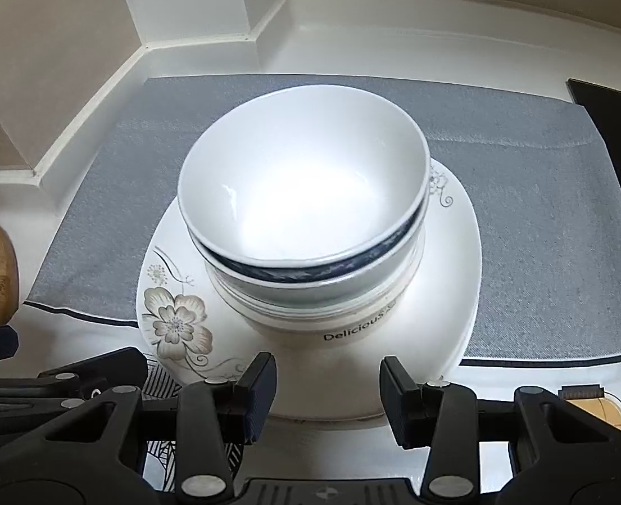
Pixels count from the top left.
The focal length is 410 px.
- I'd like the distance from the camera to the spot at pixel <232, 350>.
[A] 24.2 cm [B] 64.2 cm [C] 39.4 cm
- A
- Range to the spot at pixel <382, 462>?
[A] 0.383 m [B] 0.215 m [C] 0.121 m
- B
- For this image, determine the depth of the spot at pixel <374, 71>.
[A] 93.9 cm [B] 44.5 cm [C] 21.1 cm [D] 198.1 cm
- B
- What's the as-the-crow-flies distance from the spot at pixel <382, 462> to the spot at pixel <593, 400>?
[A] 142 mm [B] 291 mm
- A
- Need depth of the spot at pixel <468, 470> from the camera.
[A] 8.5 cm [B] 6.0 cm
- B
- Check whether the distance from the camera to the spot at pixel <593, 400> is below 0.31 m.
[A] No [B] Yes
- B
